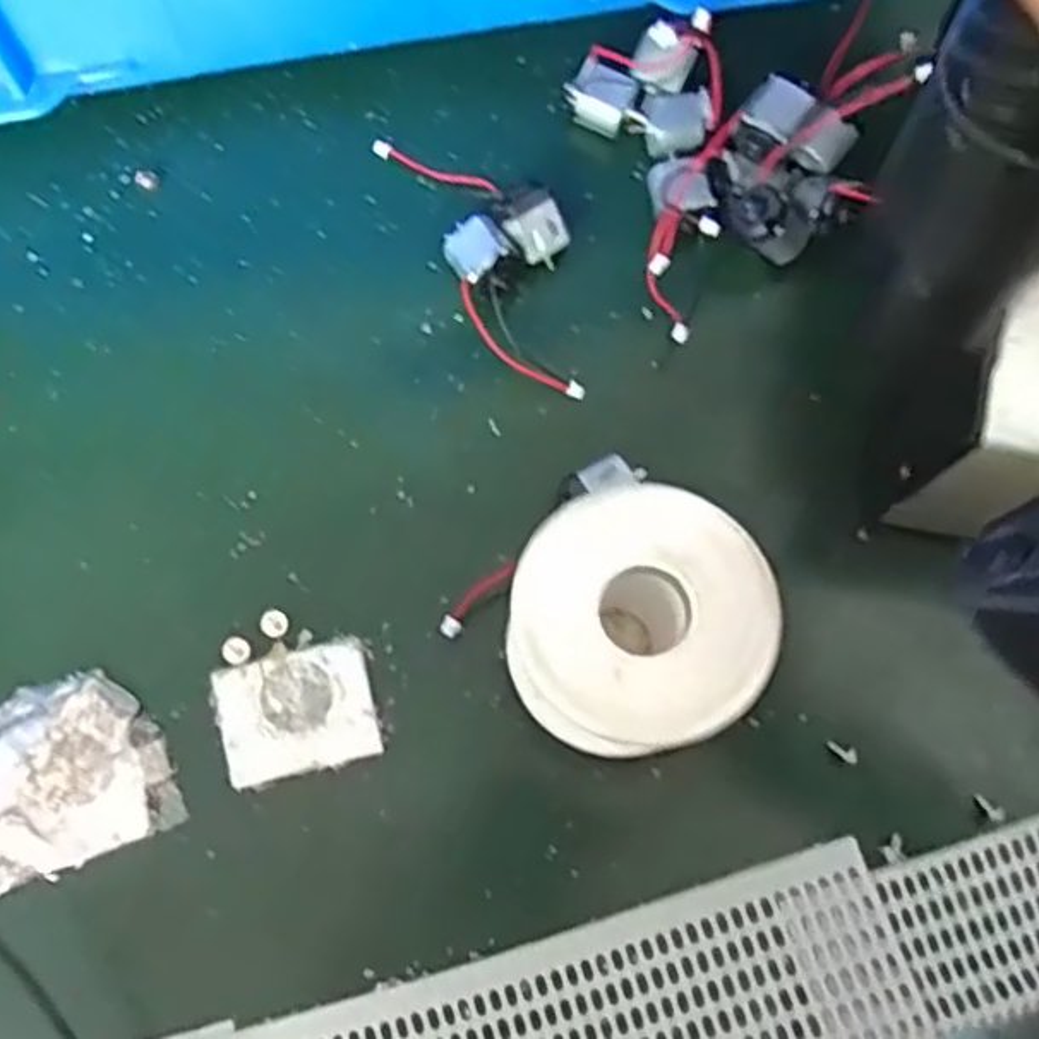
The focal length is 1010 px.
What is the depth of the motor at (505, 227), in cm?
34.2
